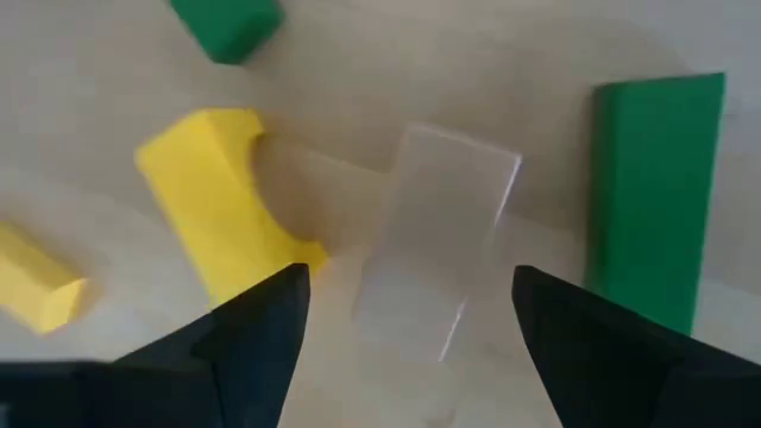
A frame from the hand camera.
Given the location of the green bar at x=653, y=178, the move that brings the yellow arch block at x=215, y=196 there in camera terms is 11.8 cm to the right, 0.4 cm up and 2.0 cm back.
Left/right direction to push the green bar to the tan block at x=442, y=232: left.
